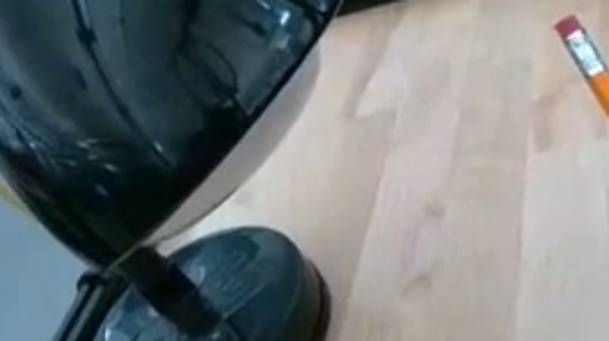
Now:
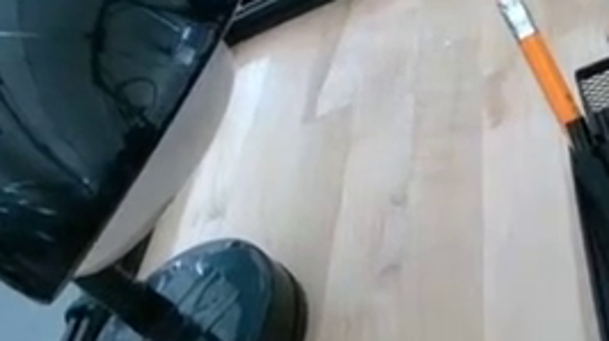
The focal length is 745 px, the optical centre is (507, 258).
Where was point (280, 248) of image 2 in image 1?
[310, 243]
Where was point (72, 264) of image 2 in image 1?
[143, 231]
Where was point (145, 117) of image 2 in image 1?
[234, 98]
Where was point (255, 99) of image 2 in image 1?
hidden
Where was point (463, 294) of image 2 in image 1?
[495, 314]
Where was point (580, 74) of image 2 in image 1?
out of view
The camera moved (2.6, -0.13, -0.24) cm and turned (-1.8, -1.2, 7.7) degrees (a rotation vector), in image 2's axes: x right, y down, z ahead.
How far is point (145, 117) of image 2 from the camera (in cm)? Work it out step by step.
Same point in image 1: (234, 98)
Lens distortion: small
Without the rotation = (234, 98) rotated by (1.8, 1.2, -7.7) degrees = (229, 112)
Parallax in x = 229 - 145 = 84 px
Pixels from centre = 229 - 507 = -278 px
Depth = (focal length * move right - pixels from centre * move ahead) / parallax = (745 * 2.6 - (-278) * (-0.24)) / 84 = (1937 - 66.72) / 84 = 1870.28 / 84 = 22.3 cm
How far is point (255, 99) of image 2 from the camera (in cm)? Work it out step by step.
Same point in image 1: hidden, so can't triangulate
Estimated depth: about 57.3 cm
